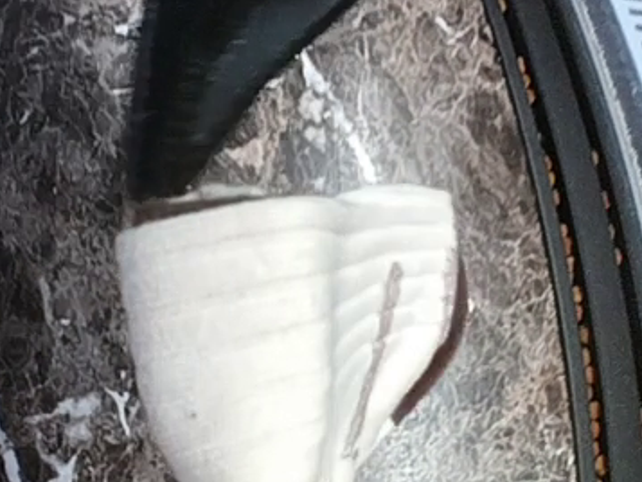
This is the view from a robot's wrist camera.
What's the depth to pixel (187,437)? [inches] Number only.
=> 3.1
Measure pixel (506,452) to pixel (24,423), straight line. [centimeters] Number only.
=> 18.4
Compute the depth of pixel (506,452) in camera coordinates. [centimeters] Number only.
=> 23.4
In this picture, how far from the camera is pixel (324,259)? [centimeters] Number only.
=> 8.6
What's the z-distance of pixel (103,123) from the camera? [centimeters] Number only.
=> 23.1
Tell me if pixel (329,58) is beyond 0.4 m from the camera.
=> No.
